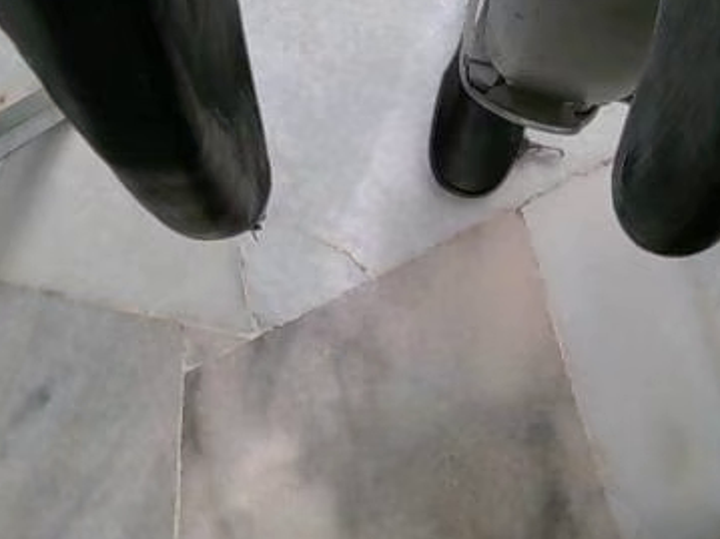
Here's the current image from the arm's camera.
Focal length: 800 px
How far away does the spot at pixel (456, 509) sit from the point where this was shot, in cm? Roughly 60.5cm.
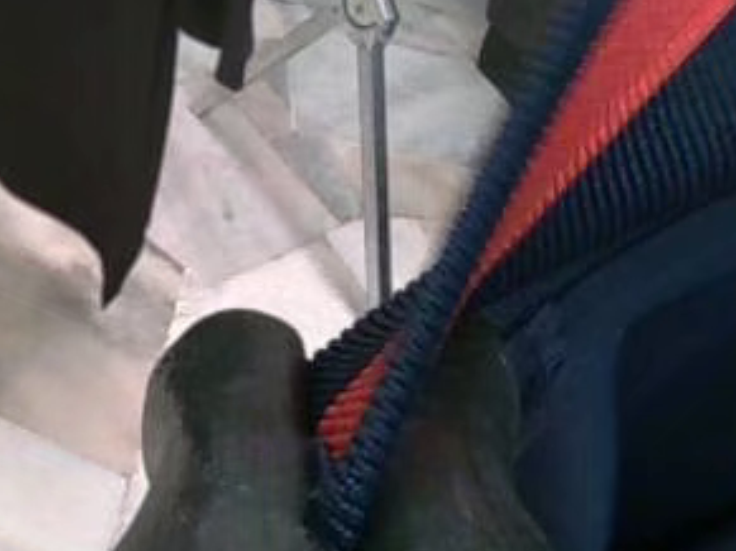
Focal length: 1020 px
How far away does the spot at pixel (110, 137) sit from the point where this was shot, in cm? Roughly 74.4cm.
